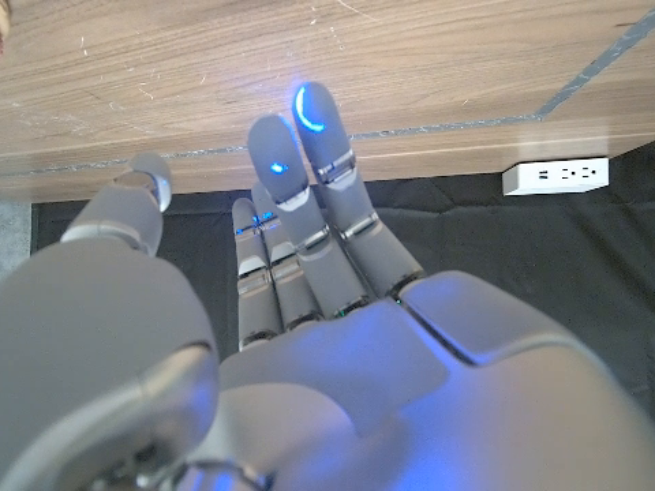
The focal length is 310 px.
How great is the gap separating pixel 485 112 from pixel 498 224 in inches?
12.88

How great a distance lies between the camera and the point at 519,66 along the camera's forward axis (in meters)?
0.30

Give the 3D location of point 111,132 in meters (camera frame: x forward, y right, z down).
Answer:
(0.392, -0.296, -0.141)

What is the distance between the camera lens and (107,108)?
327 millimetres

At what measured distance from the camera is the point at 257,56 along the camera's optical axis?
0.853 feet

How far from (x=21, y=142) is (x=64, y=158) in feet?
0.23

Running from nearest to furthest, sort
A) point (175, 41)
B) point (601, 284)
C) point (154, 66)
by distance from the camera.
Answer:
point (175, 41) → point (154, 66) → point (601, 284)

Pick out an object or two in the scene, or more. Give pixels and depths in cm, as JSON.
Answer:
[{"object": "power strip", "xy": [560, 173], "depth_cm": 58.5}]

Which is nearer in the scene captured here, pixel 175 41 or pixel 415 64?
pixel 175 41

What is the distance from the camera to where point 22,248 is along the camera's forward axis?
850 millimetres

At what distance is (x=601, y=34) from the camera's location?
0.874 feet

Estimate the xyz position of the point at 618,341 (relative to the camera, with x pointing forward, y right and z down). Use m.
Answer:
(0.601, 0.517, 0.159)

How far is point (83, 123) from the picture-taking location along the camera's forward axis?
14.16 inches

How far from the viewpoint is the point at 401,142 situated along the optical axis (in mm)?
475

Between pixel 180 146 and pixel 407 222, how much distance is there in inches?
18.30

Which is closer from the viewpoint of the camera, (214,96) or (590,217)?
(214,96)

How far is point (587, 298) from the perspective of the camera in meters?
0.62

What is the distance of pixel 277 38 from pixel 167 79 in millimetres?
122
